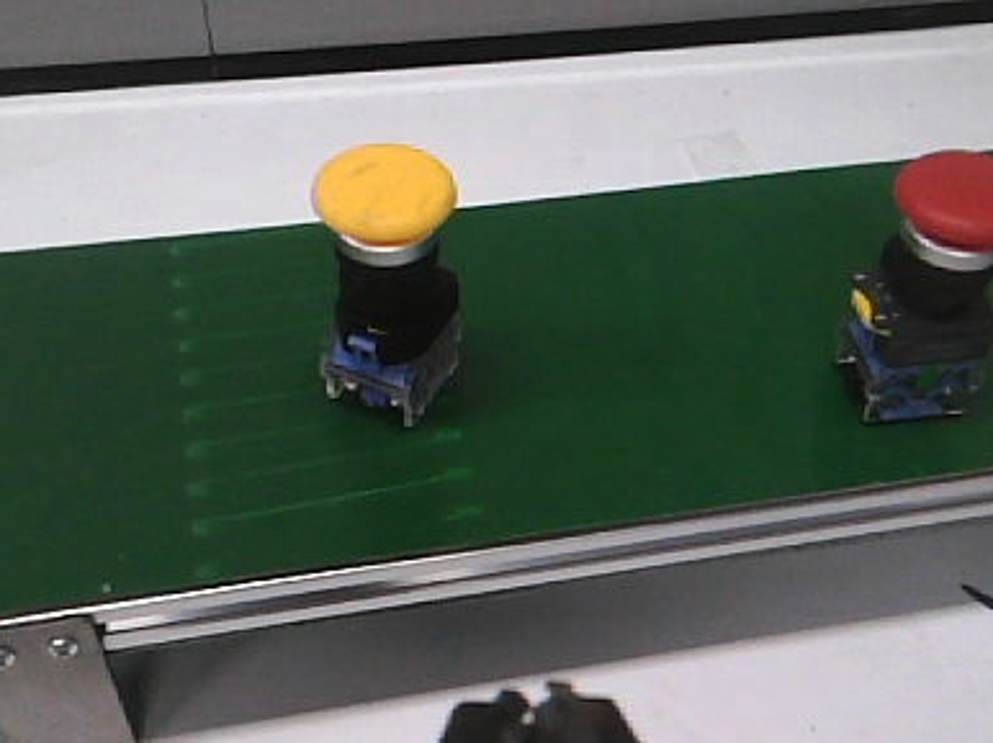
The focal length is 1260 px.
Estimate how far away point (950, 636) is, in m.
0.421
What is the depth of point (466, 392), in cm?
38.6
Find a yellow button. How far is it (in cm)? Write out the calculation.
Pixel: (379, 191)
Endpoints: (315, 195), (456, 195)
Size in the image = 456 − 315 = 141 px
Real size ≈ 3.7 cm
Depth = focal length × real size / size in the image = 1260 × 3.7 / 141 = 33.1 cm
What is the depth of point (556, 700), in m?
0.116
